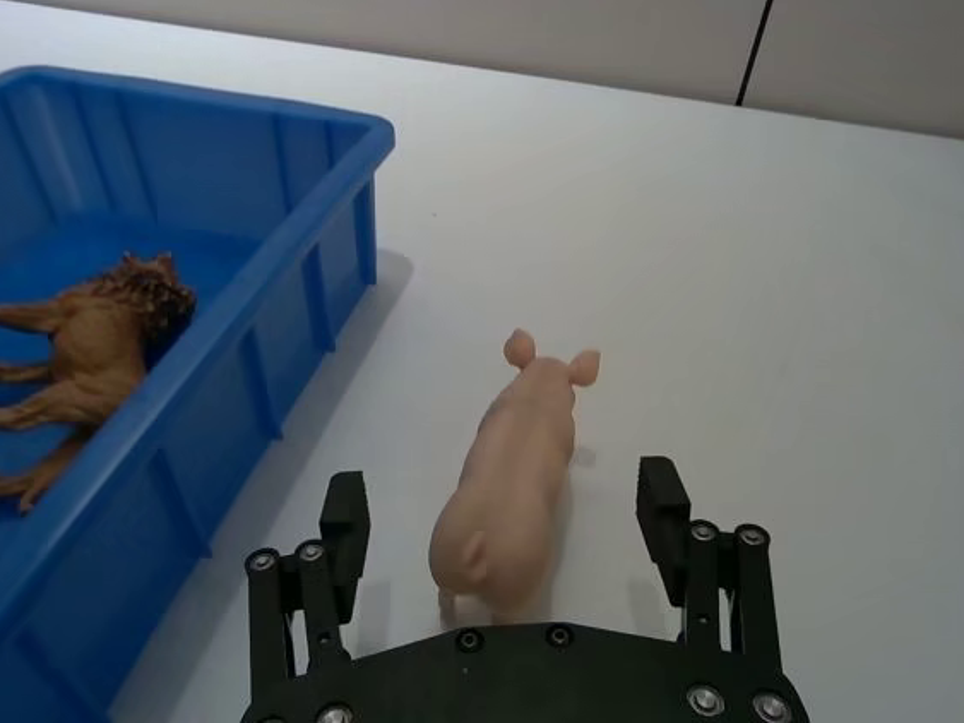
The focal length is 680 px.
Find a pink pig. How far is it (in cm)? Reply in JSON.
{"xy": [492, 543], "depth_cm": 15.8}
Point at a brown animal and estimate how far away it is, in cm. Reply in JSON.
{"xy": [103, 321], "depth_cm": 22.9}
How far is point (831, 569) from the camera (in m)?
0.213
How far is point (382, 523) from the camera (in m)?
0.217
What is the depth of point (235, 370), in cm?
19.8
